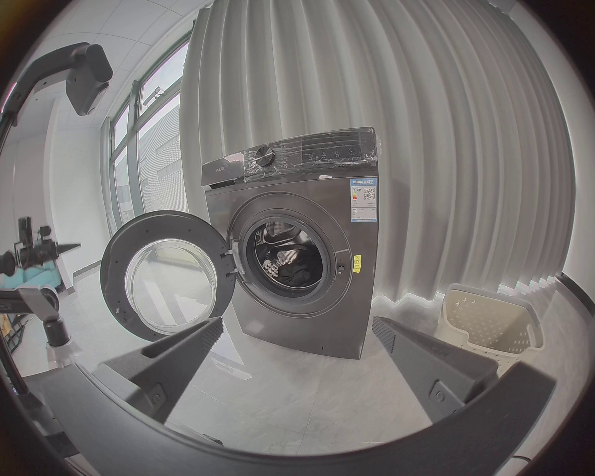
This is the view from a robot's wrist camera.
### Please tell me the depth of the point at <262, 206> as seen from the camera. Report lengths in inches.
19.0 in.

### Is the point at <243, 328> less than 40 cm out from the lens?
No.

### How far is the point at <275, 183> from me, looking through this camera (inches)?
17.3 in.

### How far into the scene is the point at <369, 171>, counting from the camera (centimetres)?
35.4 cm.

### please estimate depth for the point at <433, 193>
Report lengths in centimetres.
66.7 cm.

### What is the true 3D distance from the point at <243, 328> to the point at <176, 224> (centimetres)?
59.1 cm.

